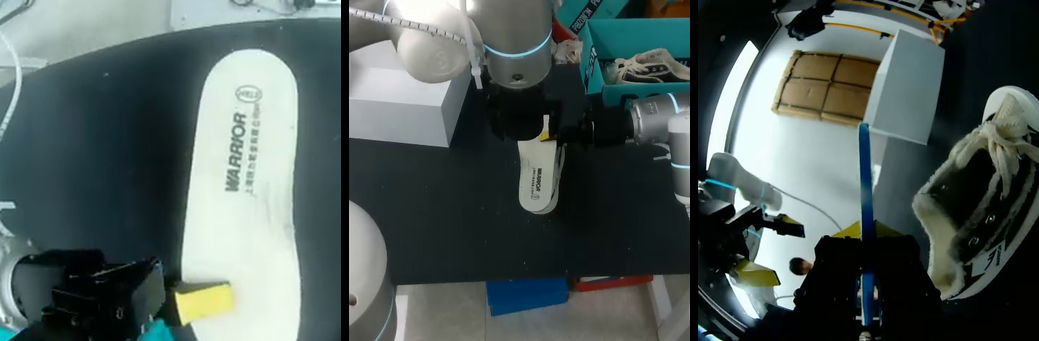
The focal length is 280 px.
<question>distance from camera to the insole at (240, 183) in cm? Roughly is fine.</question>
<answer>18</answer>
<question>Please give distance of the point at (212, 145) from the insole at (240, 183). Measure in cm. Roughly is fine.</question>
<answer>3</answer>
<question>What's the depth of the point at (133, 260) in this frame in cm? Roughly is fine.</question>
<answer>41</answer>
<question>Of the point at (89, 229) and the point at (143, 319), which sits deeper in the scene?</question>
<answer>point at (89, 229)</answer>
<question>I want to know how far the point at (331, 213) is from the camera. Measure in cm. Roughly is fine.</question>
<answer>29</answer>
